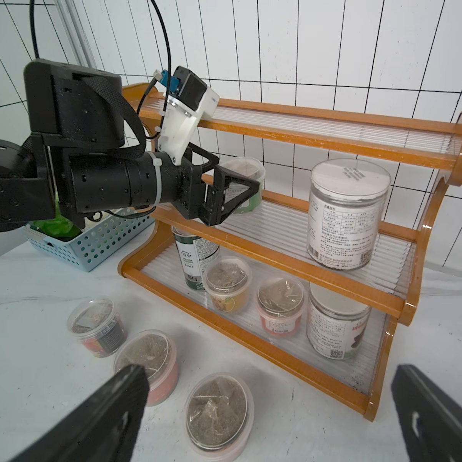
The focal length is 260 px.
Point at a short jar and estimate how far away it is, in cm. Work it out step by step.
Location: (337, 327)
Opposite edges: (307, 315), (362, 338)
Span in the image = √((362 − 307)² + (338 − 315)²) = 60 px
Physical span ≈ 7.7 cm
Distance from the camera = focal length × physical span ÷ span in the image = 260 × 7.7 ÷ 60 = 33.4 cm
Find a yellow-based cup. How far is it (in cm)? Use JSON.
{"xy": [226, 288], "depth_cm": 40.8}
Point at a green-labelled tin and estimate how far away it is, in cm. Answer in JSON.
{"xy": [196, 255], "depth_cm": 43.4}
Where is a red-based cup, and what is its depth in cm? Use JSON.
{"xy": [280, 308], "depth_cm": 37.1}
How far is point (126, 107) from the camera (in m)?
0.227
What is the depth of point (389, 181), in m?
0.267
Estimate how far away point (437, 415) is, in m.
0.074
